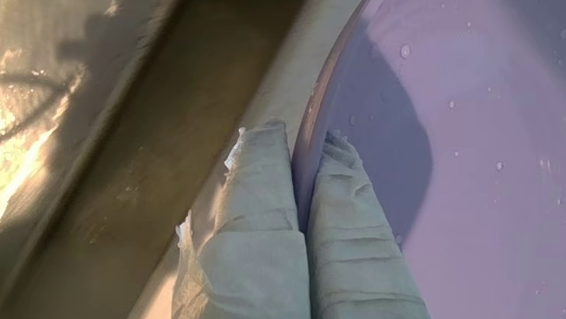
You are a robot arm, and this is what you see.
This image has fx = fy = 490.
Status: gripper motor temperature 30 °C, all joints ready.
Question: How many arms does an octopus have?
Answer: Eight arms

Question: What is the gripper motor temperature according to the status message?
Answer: 30 °C

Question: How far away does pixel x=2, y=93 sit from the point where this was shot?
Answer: ~42.9 cm

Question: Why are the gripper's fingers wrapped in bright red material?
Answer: They aren't; the wrapping on the fingers is a pale grey or whitish colour.

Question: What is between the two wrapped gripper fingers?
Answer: The rim of a purple plate or dish is between the gripper fingers.

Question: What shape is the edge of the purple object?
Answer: Its edge is curved, like part of a circle.

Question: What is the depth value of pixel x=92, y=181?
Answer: ~45.1 cm

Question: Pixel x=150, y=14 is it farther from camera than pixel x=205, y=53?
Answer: yes

